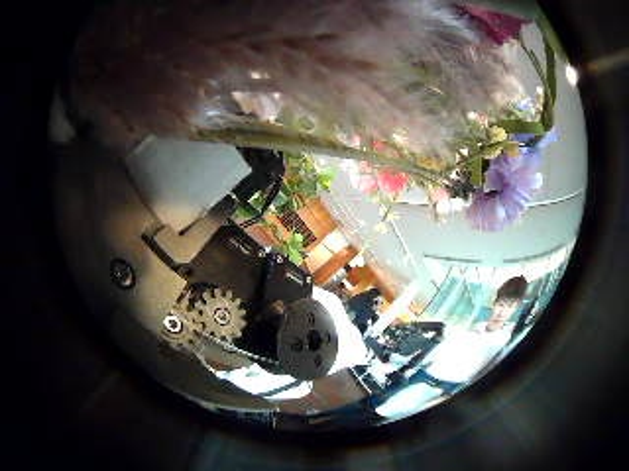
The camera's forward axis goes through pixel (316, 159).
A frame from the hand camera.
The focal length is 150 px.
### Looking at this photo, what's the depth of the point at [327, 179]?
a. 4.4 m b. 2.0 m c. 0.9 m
b

